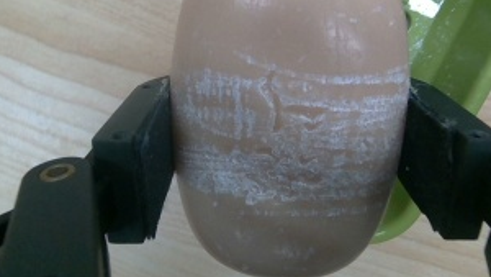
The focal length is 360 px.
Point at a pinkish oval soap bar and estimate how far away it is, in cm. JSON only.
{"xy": [288, 76], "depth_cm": 6.2}
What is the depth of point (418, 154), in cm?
7.7
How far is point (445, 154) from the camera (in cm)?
6.8
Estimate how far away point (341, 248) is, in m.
0.078
